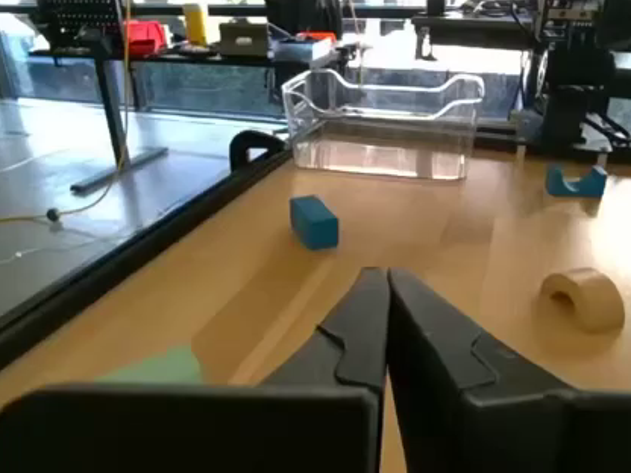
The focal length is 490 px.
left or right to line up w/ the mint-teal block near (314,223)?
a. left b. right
a
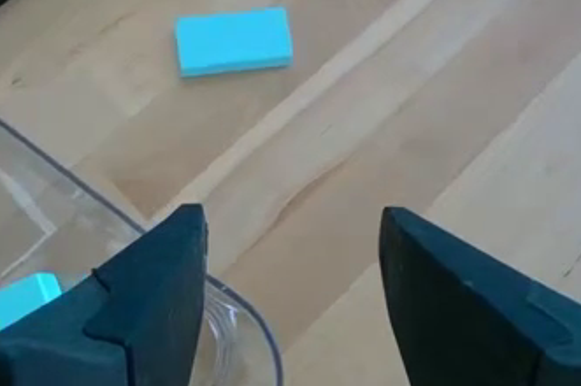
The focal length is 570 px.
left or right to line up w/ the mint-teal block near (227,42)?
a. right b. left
b
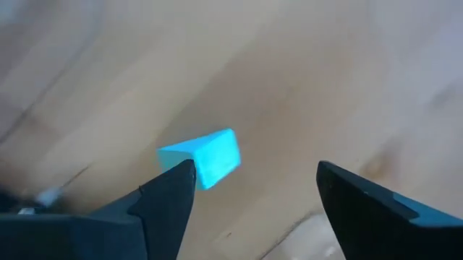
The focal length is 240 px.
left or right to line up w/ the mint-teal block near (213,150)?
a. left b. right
a
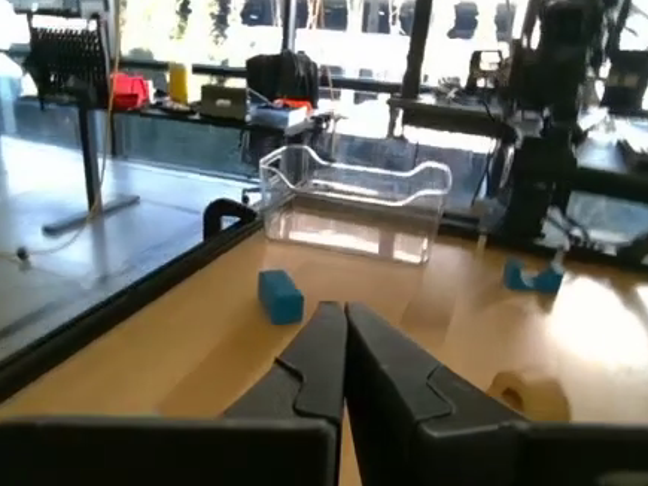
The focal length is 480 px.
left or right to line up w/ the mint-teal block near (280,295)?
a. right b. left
b
